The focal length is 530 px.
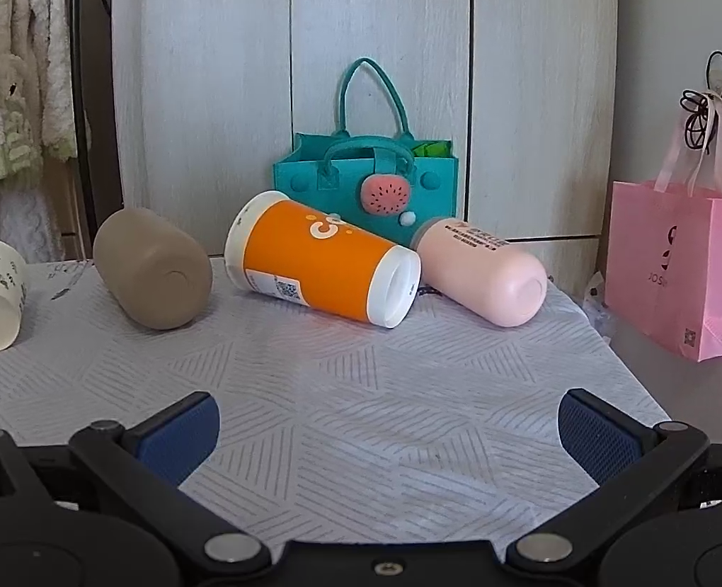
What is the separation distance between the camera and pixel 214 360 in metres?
0.344

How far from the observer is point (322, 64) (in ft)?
3.055

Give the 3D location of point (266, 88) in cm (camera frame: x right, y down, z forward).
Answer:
(-18.3, -38.6, 93.7)

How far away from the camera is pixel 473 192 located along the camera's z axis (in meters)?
1.076

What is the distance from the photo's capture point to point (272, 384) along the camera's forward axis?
0.319 m

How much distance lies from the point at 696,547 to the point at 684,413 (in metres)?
0.977

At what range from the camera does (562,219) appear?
1.132 meters

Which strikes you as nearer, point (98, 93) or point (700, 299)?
point (700, 299)

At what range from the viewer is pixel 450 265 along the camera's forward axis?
15.86 inches

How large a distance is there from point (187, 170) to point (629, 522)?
102.9cm

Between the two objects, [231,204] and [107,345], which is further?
[231,204]

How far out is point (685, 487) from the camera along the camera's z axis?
71 millimetres

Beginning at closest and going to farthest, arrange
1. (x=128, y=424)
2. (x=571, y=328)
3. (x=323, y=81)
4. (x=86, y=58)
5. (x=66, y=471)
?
(x=66, y=471), (x=128, y=424), (x=571, y=328), (x=323, y=81), (x=86, y=58)

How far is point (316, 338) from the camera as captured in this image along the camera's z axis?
37.2 centimetres

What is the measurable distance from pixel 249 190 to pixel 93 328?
0.676 meters

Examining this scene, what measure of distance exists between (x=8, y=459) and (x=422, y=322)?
1.137ft

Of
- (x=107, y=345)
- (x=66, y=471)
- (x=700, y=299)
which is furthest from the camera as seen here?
(x=700, y=299)

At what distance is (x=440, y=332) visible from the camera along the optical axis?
0.384 metres

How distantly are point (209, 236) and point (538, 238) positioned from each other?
28.24 inches

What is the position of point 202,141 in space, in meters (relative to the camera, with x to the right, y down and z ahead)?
(-0.309, -0.291, 0.961)

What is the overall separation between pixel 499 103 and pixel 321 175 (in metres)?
0.442

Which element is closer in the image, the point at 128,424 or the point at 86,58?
the point at 128,424

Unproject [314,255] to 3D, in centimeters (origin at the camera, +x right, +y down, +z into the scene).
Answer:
(-3.4, -2.7, 38.1)
